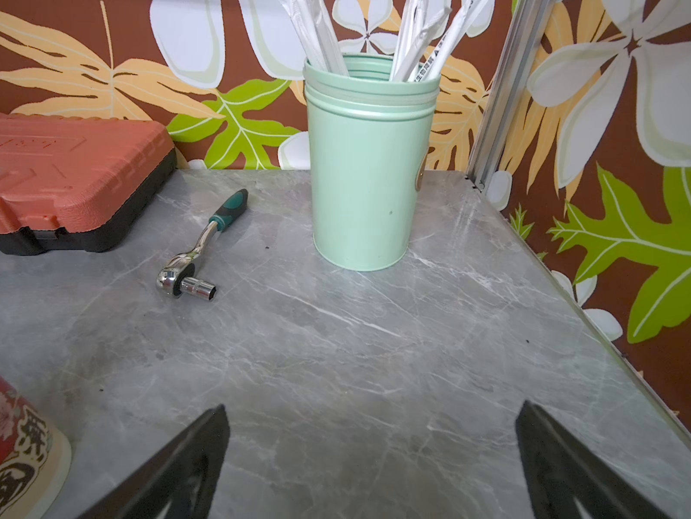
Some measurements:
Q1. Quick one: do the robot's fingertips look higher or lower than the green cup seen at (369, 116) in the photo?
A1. lower

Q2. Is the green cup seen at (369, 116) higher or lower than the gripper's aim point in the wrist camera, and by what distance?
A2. up by 3.2 in

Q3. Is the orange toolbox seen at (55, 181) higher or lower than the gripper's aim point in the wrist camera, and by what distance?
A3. up by 1.2 in

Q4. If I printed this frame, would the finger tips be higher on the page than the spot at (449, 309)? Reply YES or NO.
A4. NO

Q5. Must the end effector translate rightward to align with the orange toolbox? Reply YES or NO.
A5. NO

